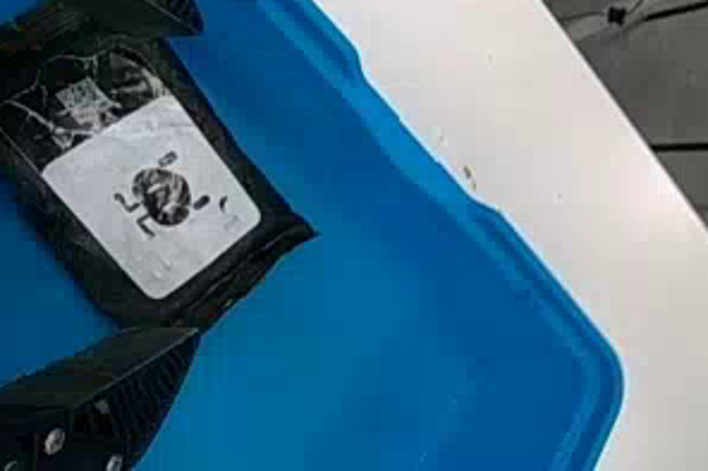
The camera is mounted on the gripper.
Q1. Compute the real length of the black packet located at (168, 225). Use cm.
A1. 13.4

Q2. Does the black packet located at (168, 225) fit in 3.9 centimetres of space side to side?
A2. No

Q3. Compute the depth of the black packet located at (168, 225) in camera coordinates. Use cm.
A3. 20.5

